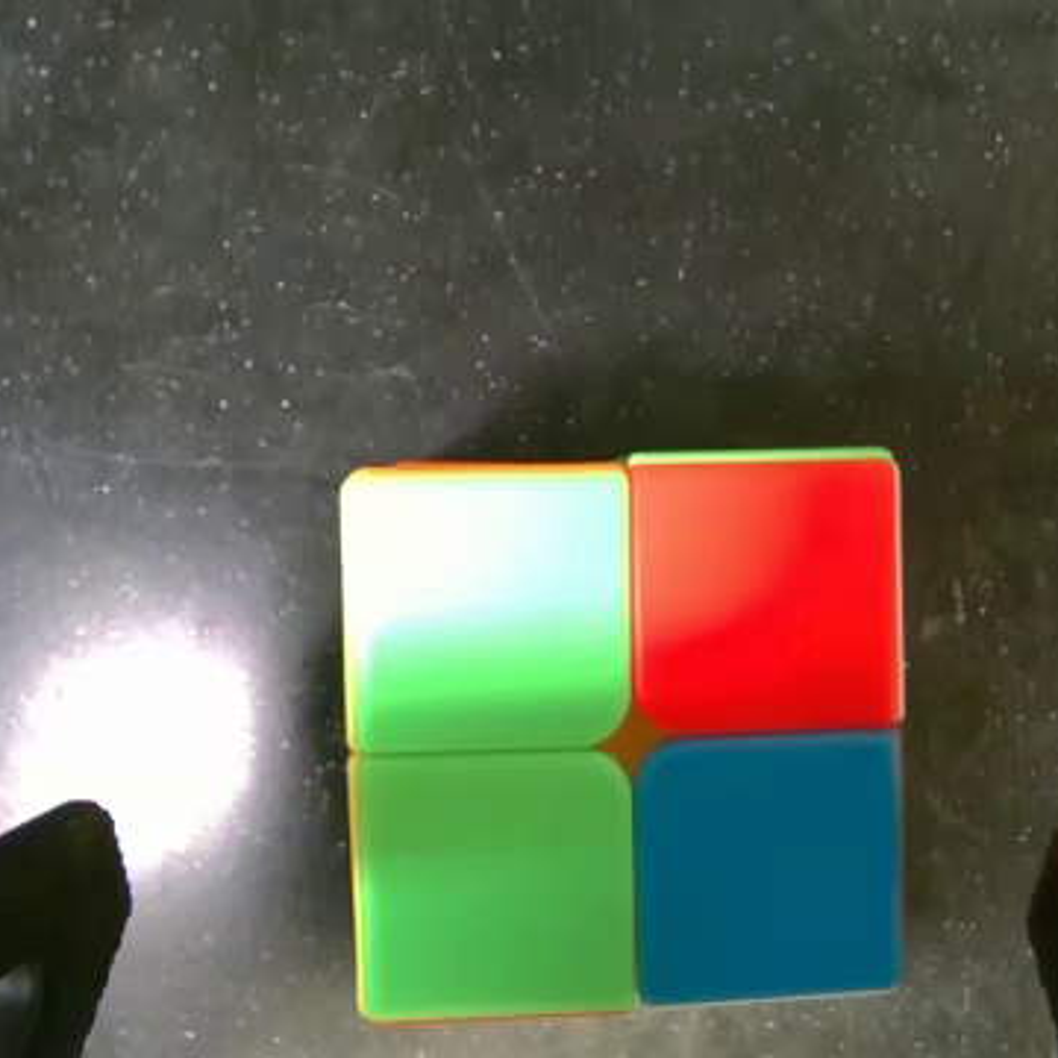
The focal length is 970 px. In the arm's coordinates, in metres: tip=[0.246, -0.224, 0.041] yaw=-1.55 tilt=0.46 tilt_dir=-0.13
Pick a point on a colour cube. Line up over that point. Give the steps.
Colour cube: at (624, 736)
Where the gripper would land: (582, 833)
Offset right in the image ≈ 0.003 m
Offset up in the image ≈ 0.014 m
Image right, in the arm's axes = (cos(yaw), sin(yaw)) = (cos(-1.55), sin(-1.55)) = (0.021, -1.000)
Image up, in the arm's axes = (-sin(yaw), cos(yaw)) = (1.000, 0.021)
Move = offset right × image right + offset up × image up = 0.003 × (0.021, -1.000) + 0.014 × (1.000, 0.021) = (0.014, -0.003) m
New position = tip + move = (0.246, -0.224) + (0.014, -0.003) = (0.260, -0.227) m
Length of the move = √(0.014² + (-0.003)²) = 0.014 m
Lined up before moving (within 0.02 m)? 0.014 < 0.02, so yes
